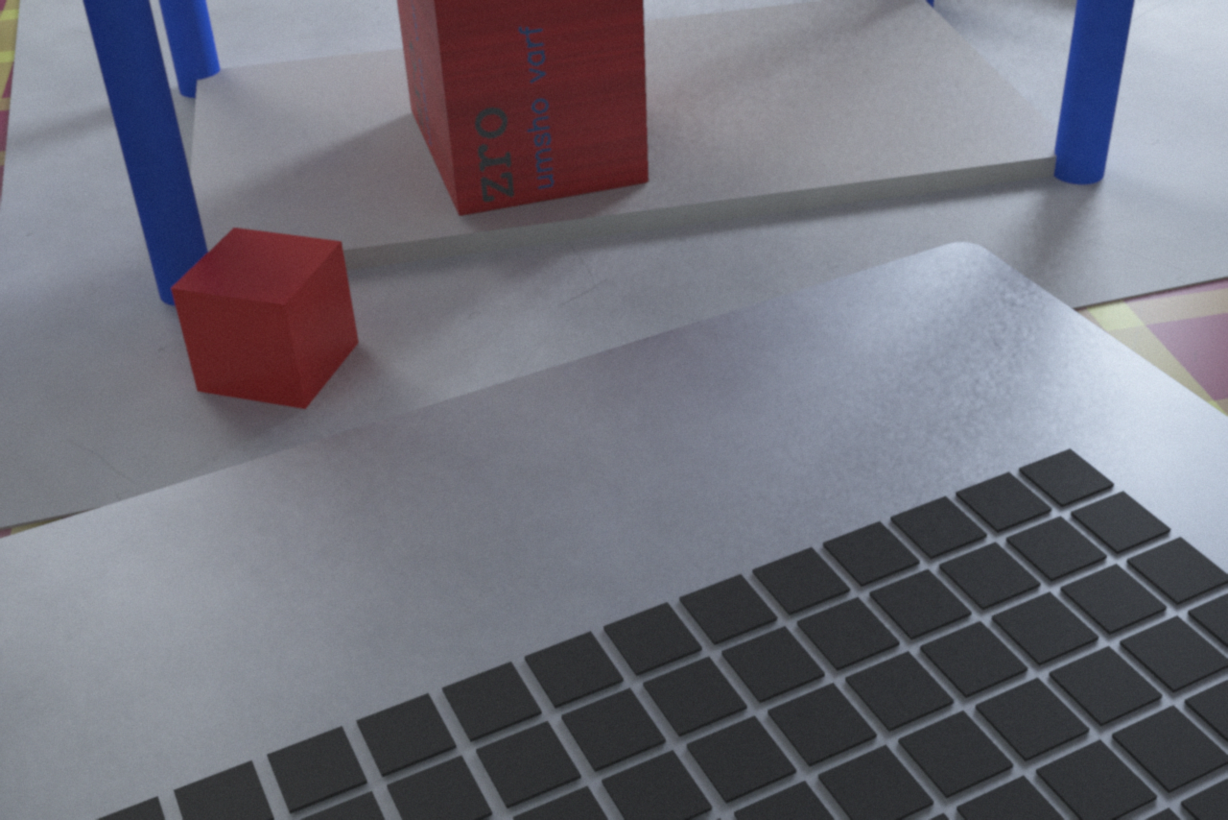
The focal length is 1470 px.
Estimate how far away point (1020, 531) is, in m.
0.346
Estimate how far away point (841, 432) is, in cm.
37.9
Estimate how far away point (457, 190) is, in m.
0.482
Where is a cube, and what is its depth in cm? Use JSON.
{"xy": [267, 317], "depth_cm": 40.1}
